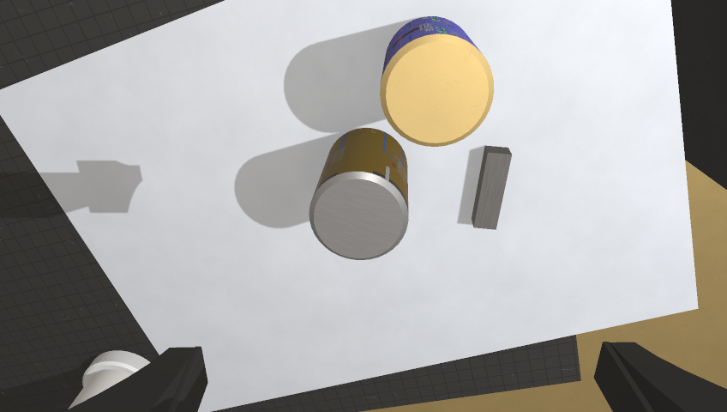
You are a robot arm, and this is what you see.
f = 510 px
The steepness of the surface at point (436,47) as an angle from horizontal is 0 deg.
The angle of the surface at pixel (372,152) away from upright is 0 deg.
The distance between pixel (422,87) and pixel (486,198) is 0.17 metres.
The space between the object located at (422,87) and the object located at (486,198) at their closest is 0.05 metres.
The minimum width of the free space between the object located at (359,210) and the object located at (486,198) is 0.07 metres.
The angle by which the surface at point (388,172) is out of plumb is 0 deg.
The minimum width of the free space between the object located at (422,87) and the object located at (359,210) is 0.03 metres.
